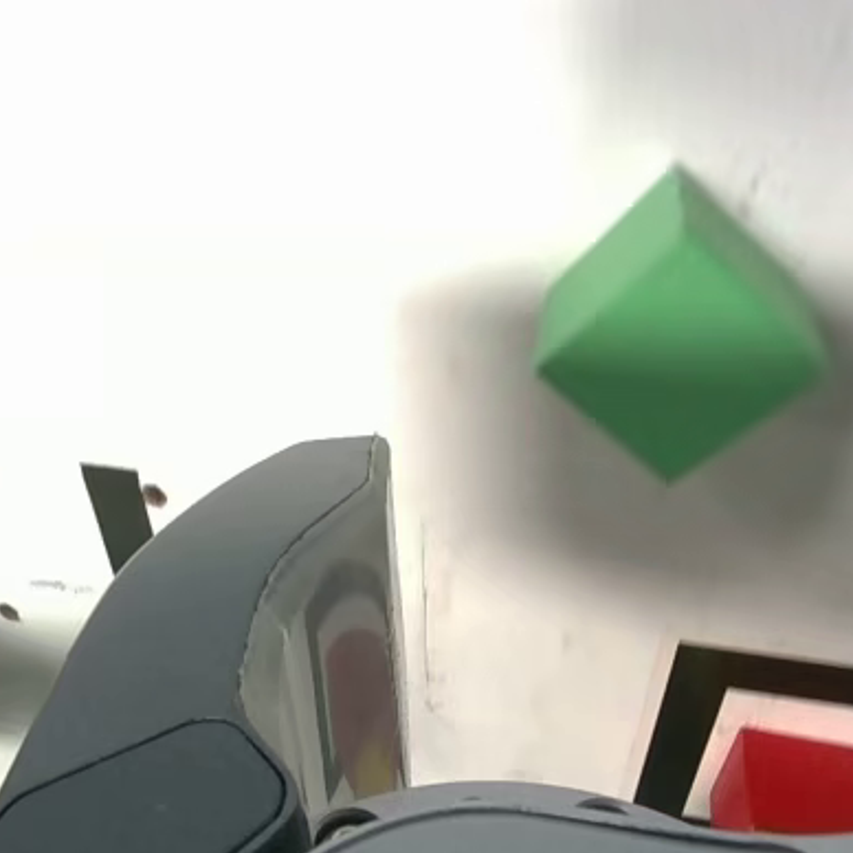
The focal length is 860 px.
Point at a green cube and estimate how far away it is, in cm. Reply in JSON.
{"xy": [682, 326], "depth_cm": 16.0}
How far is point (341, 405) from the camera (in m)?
0.237
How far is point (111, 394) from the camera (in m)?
0.253
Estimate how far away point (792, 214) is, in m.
0.181
